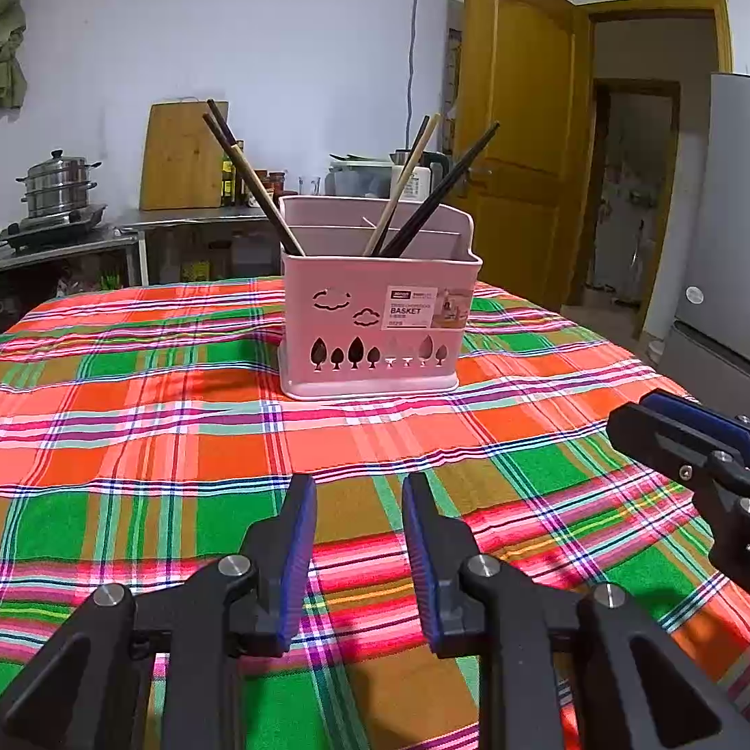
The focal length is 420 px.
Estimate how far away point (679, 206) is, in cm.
209.0
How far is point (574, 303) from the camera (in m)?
3.204
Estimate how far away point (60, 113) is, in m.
1.066
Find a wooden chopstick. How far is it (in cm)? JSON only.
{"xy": [426, 208], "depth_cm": 26.4}
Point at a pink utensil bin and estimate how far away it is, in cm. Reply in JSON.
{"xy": [369, 326], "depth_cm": 30.4}
